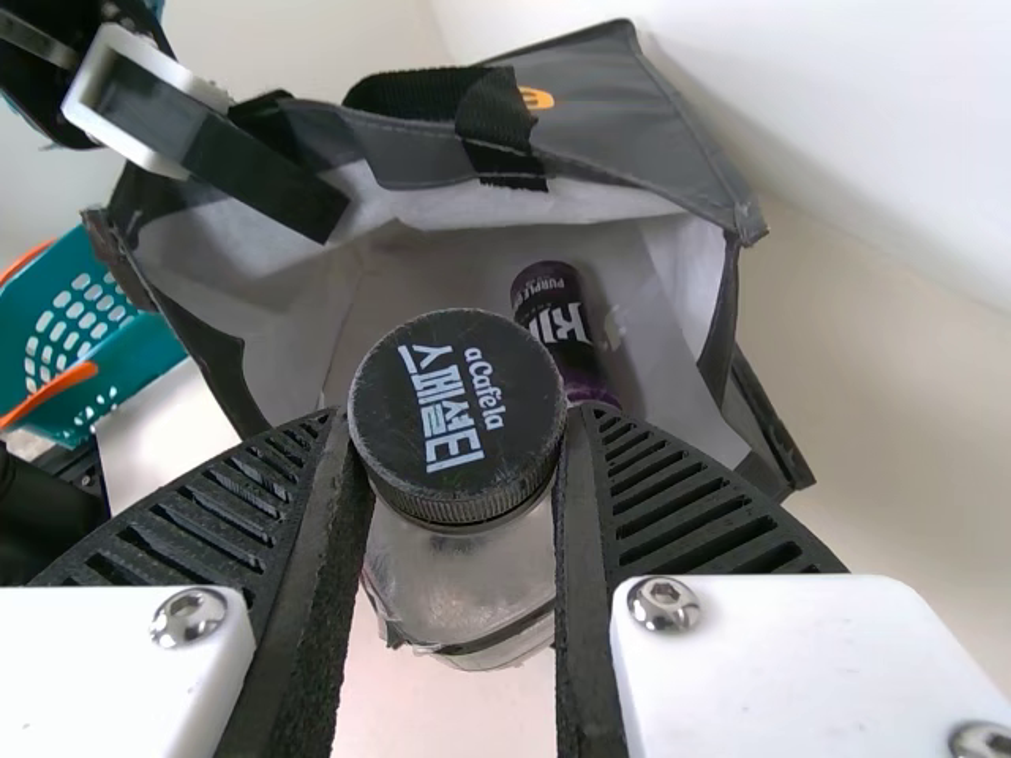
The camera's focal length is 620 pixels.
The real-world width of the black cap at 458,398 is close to 3.6 centimeters.
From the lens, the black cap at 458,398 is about 10.7 centimeters away.
